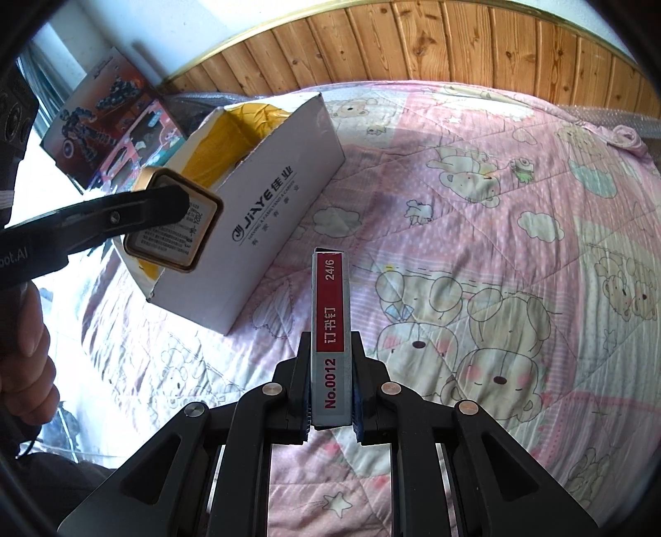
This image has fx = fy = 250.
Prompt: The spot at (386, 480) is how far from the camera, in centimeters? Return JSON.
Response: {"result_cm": 16.7}

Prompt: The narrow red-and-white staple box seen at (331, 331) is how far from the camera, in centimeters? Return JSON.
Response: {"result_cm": 9.1}

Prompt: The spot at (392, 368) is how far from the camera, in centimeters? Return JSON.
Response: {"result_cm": 21.7}

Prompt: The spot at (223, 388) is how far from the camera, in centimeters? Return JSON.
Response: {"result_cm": 26.0}

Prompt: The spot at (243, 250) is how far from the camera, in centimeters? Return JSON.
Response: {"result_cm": 27.0}

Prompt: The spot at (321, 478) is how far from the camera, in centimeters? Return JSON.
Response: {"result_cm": 18.4}

